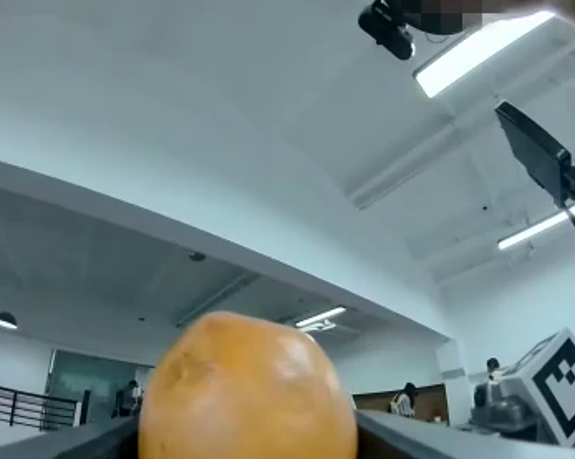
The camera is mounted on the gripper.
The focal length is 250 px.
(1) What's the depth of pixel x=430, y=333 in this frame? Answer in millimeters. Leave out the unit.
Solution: 3293
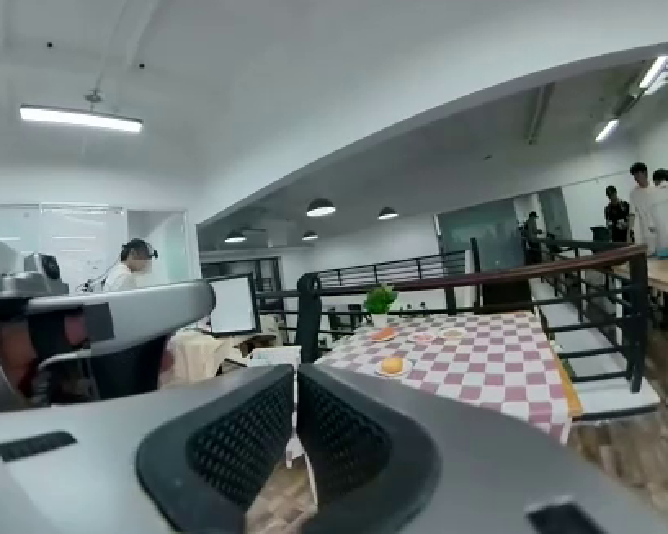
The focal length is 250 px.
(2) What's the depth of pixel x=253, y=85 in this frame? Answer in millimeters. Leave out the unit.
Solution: 2488
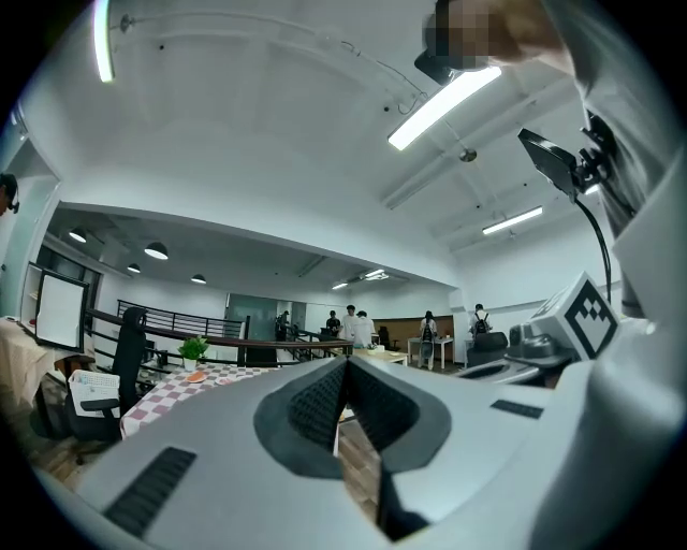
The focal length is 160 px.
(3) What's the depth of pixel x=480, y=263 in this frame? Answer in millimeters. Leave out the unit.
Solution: 3667
